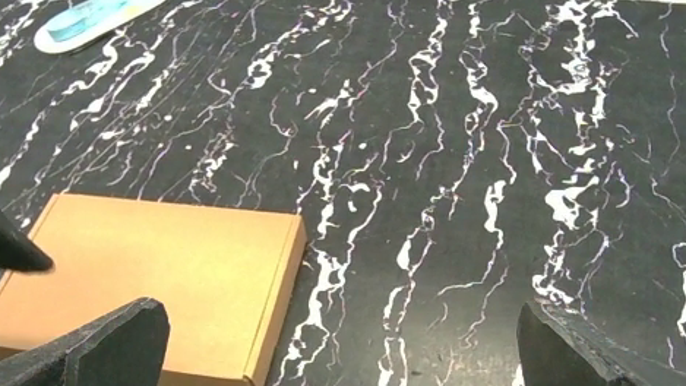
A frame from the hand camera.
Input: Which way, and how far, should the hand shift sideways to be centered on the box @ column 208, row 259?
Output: left by 4.1in
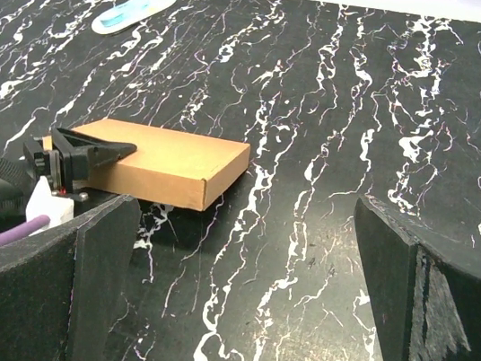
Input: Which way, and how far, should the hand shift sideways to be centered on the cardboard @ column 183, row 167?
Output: left by 2.7in
